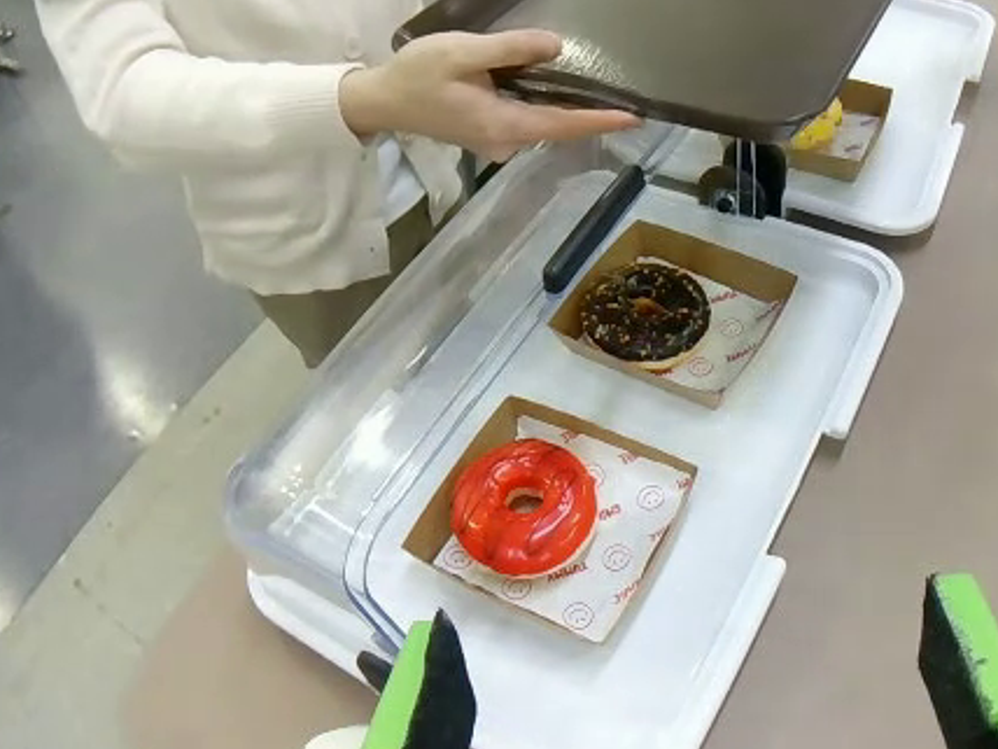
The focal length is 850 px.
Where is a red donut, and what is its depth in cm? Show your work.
Position in the image: (507, 535)
Endpoints: (453, 507), (595, 507)
Span in the image = 595 − 453 = 142 px
Physical span ≈ 8.5 cm
Distance from the camera = focal length × physical span ÷ span in the image = 850 × 8.5 ÷ 142 = 50.9 cm
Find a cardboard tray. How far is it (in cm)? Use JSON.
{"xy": [647, 239], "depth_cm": 65.4}
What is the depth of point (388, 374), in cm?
41.8
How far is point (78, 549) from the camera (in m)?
1.43
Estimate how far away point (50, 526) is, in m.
1.46
